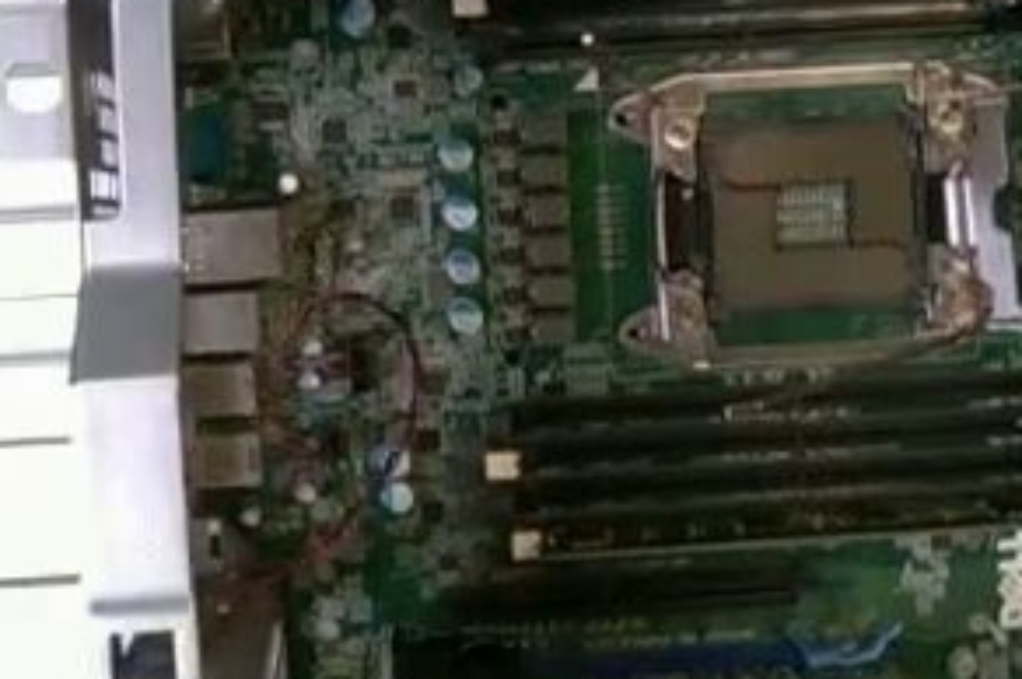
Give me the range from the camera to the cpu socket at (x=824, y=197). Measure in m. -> 0.355 m.
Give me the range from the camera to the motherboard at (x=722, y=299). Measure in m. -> 0.355 m.
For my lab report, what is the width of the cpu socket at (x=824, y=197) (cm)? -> 8.4 cm.
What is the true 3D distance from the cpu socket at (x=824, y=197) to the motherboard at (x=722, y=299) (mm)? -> 37 mm.
